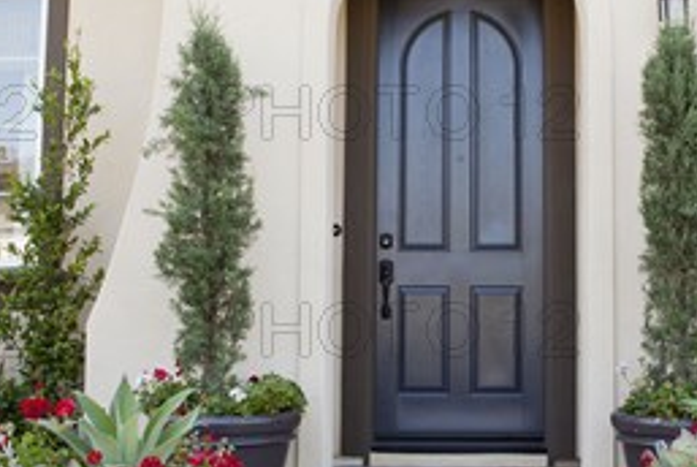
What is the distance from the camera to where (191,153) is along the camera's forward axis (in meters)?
5.08

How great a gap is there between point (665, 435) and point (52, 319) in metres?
3.28

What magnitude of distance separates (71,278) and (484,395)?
7.75ft

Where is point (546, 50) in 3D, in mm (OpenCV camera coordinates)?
(1135, -1050, 6009)

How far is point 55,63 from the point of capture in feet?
21.2

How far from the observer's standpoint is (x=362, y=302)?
6.07m

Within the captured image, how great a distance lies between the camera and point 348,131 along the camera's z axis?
20.1ft

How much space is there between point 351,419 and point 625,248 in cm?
185

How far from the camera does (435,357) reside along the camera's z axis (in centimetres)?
608

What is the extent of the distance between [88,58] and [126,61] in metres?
0.23

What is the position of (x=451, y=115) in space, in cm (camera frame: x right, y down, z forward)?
(60, -68, 614)

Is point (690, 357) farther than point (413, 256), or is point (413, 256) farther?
point (413, 256)

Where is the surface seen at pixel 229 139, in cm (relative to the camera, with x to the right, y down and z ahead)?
(-56, -45, 515)

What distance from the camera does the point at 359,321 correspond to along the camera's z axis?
6073 mm

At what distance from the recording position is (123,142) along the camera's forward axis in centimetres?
639

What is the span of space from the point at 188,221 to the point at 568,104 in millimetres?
2308

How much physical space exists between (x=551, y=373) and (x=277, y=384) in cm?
167

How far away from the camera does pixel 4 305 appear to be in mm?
6019

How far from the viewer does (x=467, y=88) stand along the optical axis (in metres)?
6.13

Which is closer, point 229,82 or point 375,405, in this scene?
point 229,82
